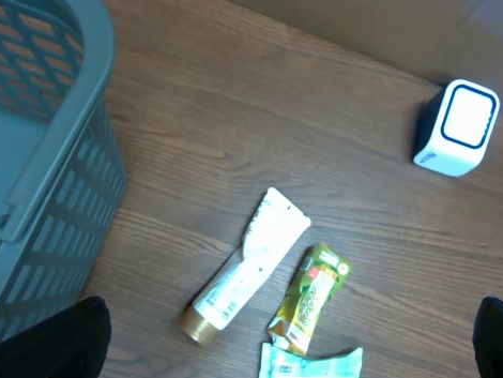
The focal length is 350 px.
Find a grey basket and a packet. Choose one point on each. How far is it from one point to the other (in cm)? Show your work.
Grey basket: at (33, 169), depth ≈ 19.0 cm
Packet: at (323, 272), depth ≈ 44.0 cm
Gap across the image ≈ 21.8 cm
Depth gap = 44.0 − 19.0 = 25.0 cm
Total distance = √(gap across the image² + depth gap²) = √(21.8² + 25.0²) = 33.2 cm
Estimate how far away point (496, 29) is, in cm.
48.6
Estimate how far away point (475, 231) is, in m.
0.553
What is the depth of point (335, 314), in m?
0.478
